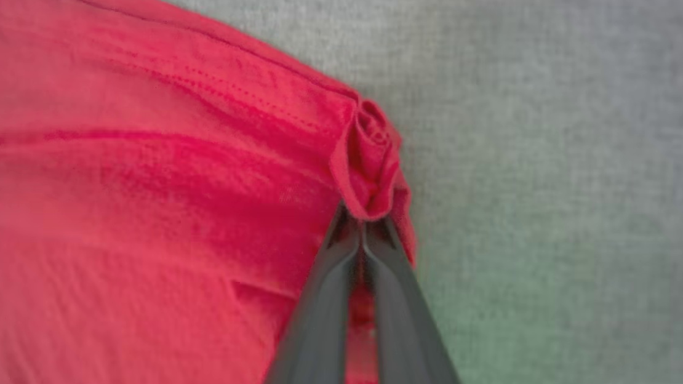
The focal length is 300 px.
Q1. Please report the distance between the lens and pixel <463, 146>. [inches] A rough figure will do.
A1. Looks like 4 in.

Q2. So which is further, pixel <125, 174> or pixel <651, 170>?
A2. The more distant is pixel <125, 174>.

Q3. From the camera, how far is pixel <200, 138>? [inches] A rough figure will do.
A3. Approximately 4 in.

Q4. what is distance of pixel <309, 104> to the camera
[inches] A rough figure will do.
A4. It's about 4 in away.

